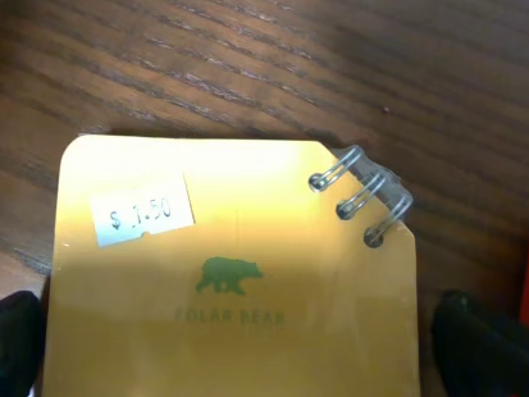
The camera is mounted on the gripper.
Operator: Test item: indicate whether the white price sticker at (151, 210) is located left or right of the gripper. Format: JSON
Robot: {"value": "left"}
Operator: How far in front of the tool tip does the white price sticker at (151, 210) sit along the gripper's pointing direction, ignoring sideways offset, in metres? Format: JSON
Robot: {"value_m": 0.010}
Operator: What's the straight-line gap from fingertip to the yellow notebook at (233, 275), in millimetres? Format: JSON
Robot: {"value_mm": 12}
